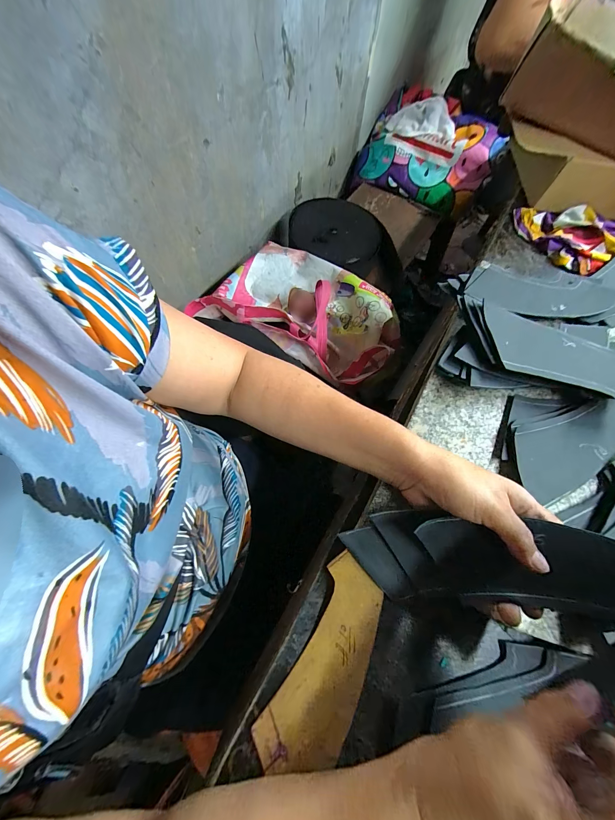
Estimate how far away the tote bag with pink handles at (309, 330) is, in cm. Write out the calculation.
Edge pixels: (231, 275), (393, 354)
Physical size ~ 37.1 cm
Apparent size = sqrt((393 - 231)**2 + (354 - 275)**2) = 180 px
Focal length ~ 280 px
Distance from the camera = focal length * physical size / apparent size = 280 * 37.1 / 180 = 57.7 cm
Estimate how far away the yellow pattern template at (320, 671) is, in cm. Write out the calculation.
Edge pixels: (362, 570), (265, 775)
Physical size ~ 18.7 cm
Apparent size = sqrt((362 - 265)**2 + (775 - 570)**2) = 227 px
Distance from the camera = focal length * physical size / apparent size = 280 * 18.7 / 227 = 23.1 cm
